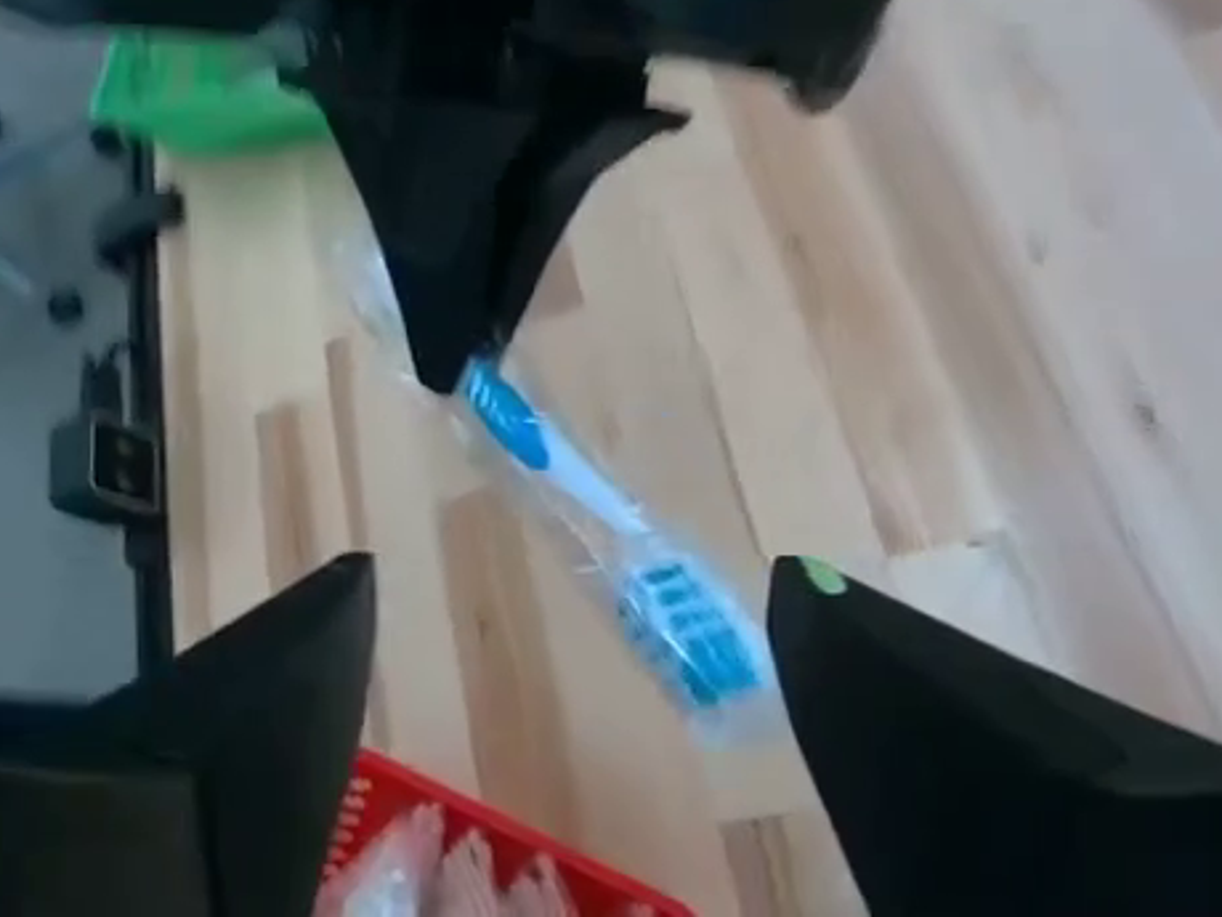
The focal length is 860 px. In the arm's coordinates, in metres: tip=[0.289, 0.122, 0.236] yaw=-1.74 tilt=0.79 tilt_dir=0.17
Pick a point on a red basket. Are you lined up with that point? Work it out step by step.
Red basket: at (389, 793)
Spot straight below the gripper: (730, 718)
Offset right in the picture ≈ -0.122 m
Offset up in the picture ≈ -0.027 m
Picture right, in the arm's axes = (cos(yaw), sin(yaw)) = (cos(-1.74), sin(-1.74)) = (-0.168, -0.986)
Picture up, in the arm's axes = (-sin(yaw), cos(yaw)) = (0.986, -0.168)
Move = offset right × picture right + offset up × picture up = -0.122 × (-0.168, -0.986) + (-0.027) × (0.986, -0.168) = (-0.006, 0.125) m
New position = tip + move = (0.289, 0.122) + (-0.006, 0.125) = (0.283, 0.247) m
Distance to move = √((-0.006)² + 0.125²) = 0.125 m
Lined up (within 0.02 m)? 0.125 ≥ 0.02, so no
